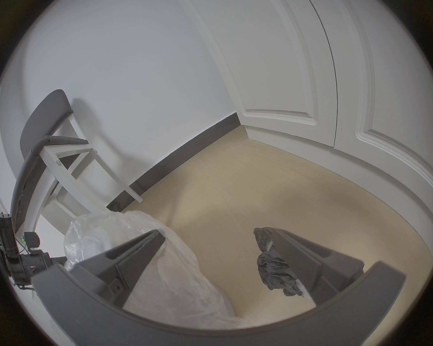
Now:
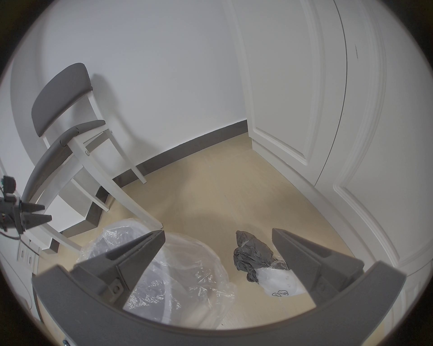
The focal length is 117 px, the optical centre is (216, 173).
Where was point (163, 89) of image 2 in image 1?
[141, 99]
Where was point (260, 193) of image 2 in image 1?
[272, 179]
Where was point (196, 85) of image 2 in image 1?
[175, 87]
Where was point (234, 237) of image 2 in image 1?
[253, 239]
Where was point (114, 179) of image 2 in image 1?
[110, 205]
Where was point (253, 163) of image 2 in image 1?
[253, 150]
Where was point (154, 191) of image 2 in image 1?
[151, 208]
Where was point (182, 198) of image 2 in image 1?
[181, 208]
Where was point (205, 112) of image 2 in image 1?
[190, 113]
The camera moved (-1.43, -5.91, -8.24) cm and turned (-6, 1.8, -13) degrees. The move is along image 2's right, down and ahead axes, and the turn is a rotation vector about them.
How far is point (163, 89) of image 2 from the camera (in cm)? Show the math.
Match in image 1: (141, 99)
Lens distortion: too large to triangulate
Depth: about 48.5 cm
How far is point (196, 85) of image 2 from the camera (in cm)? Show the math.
Match in image 1: (175, 87)
Lens distortion: too large to triangulate
Depth: about 52.8 cm
